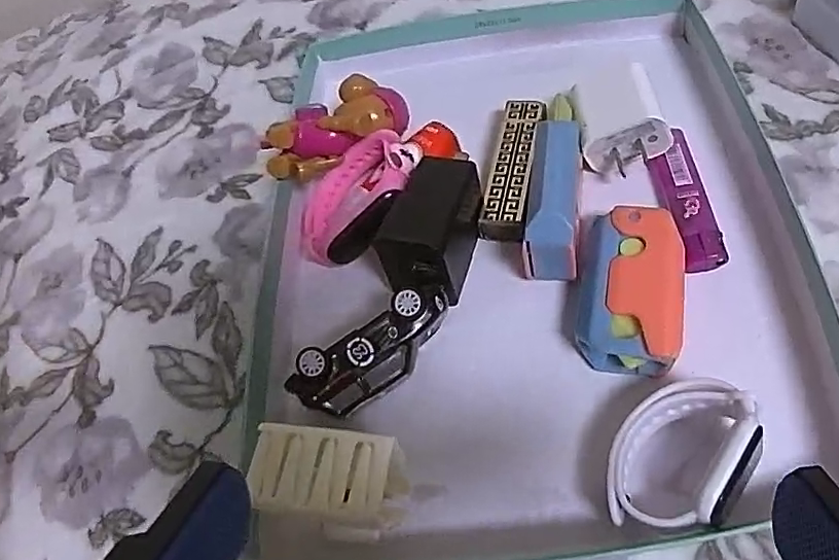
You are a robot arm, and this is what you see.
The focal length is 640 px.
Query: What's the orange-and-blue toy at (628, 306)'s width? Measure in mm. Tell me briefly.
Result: Somewhere near 41 mm.
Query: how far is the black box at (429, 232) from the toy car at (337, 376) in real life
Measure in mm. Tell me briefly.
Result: Straight line: 66 mm.
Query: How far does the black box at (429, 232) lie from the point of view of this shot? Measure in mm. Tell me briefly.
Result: Approximately 247 mm.
